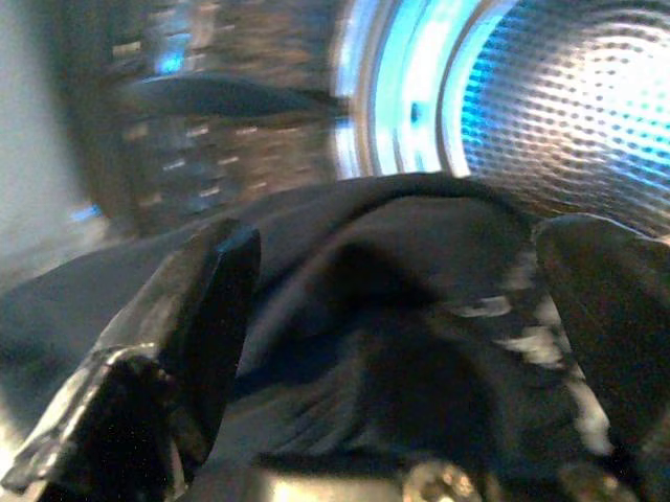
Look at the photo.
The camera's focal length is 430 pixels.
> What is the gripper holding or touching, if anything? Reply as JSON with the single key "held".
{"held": "dark fabric"}
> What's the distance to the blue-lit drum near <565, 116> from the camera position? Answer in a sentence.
The z-distance from the camera to the blue-lit drum near <565, 116> is 43.5 cm.
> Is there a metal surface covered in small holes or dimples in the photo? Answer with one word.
Yes
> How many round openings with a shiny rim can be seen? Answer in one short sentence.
There is one round opening with a shiny rim.
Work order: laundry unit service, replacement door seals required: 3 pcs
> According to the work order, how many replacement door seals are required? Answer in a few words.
3 pcs
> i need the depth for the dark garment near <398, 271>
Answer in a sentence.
Seen from the camera, the dark garment near <398, 271> lies at a depth of 12.5 cm.
